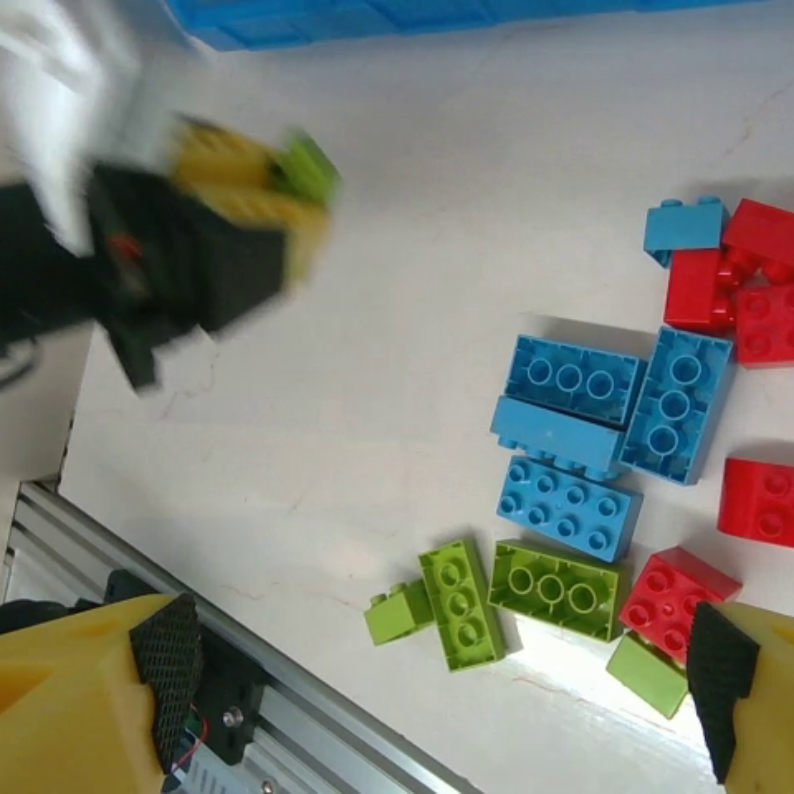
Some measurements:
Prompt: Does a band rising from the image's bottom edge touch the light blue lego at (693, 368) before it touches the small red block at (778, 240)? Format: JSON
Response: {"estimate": "yes"}

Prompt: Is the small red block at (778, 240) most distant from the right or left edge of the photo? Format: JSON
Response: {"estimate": "left"}

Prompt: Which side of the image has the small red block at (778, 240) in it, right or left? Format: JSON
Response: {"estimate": "right"}

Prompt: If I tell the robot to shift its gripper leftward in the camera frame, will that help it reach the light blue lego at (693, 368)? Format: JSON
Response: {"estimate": "no"}

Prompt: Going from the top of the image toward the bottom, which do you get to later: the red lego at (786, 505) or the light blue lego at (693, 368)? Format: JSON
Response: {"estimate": "the red lego"}

